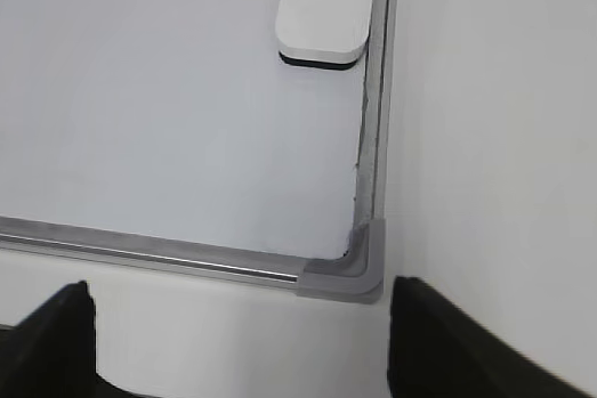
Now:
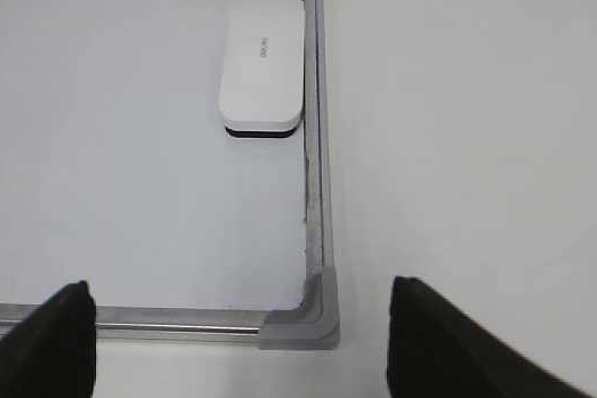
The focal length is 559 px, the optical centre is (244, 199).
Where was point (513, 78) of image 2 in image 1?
out of view
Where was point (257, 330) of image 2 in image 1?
[295, 277]
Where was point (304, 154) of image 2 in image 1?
[363, 90]
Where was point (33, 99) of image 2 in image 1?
[76, 4]
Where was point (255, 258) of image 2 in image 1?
[299, 200]
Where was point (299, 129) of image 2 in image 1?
[361, 61]
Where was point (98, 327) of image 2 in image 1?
[132, 256]
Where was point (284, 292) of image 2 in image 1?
[328, 239]
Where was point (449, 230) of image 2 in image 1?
[515, 190]
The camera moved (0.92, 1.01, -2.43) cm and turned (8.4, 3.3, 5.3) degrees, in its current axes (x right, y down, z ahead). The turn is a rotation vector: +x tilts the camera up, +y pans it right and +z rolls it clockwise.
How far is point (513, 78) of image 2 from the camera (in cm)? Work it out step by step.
Same point in image 1: out of view, so can't triangulate
Estimated depth ≈ 44.3 cm
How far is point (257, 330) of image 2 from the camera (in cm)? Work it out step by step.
Same point in image 1: (295, 277)
Lens distortion: small
With the camera's turn undone = (295, 277) rotated by (-8.4, -3.3, -5.3) degrees = (275, 359)
Parallax in y = 359 - 330 = 29 px
Pixels from centre = 359 - 199 = 160 px
Depth = (focal length × move down - pixels from centre × move ahead) / parallax = (559 × 1.01 - 160 × (-2.43)) / 29 = (564.59 - (-388.8)) / 29 = 953.39 / 29 = 32.9 cm
